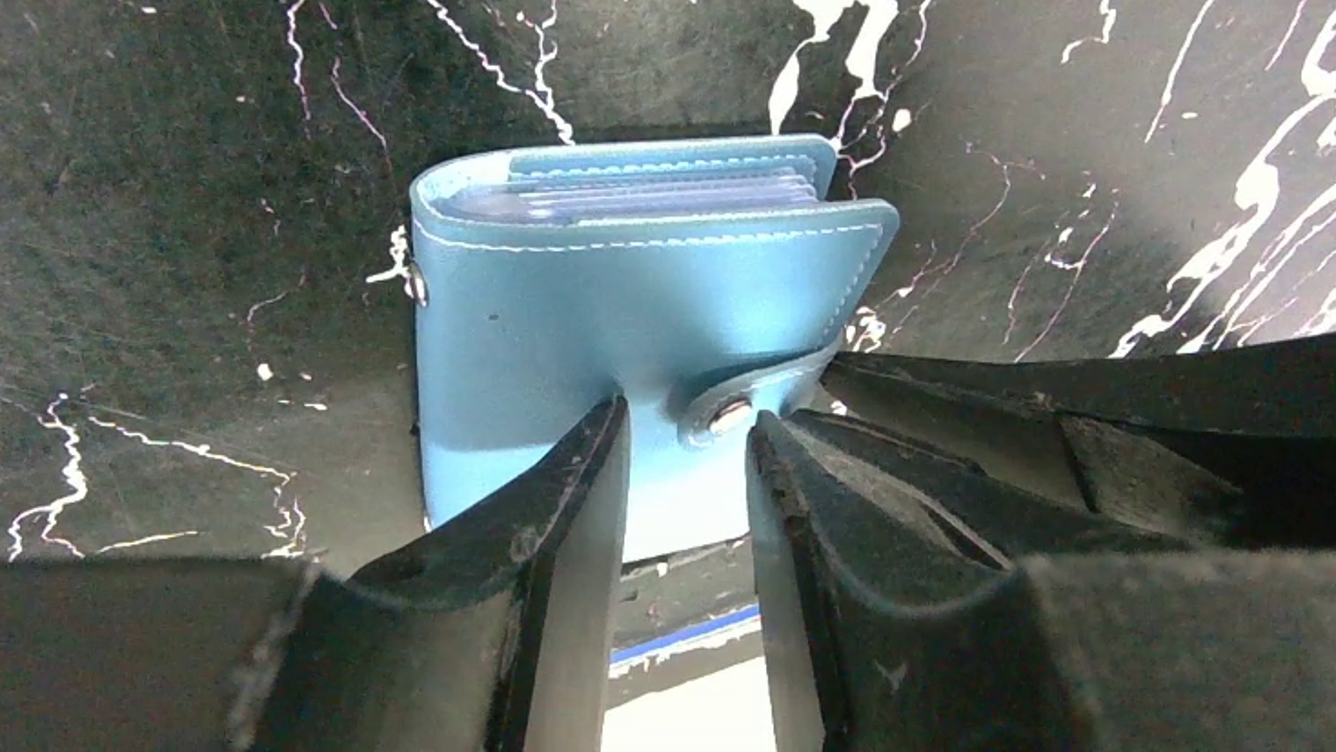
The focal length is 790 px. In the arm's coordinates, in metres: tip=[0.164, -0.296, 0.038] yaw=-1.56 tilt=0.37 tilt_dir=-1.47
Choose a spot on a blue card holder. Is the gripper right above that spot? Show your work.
Blue card holder: pixel (678, 304)
Where the gripper would land: (675, 403)
Error right in the image: about 0.000 m
Error up in the image: about 0.028 m
Image right, in the arm's axes = (cos(yaw), sin(yaw)) = (cos(-1.56), sin(-1.56)) = (0.011, -1.000)
Image up, in the arm's axes = (-sin(yaw), cos(yaw)) = (1.000, 0.011)
Move = error right * image right + error up * image up = 0.000 * (0.011, -1.000) + 0.028 * (1.000, 0.011) = (0.028, 0.000) m
Goal = tip + move = (0.164, -0.296) + (0.028, 0.000) = (0.192, -0.296) m
Distance to move = sqrt(0.028^2 + 0.000^2) = 0.028 m
Lined up (within 0.02 m)? 0.028 >= 0.02, so no
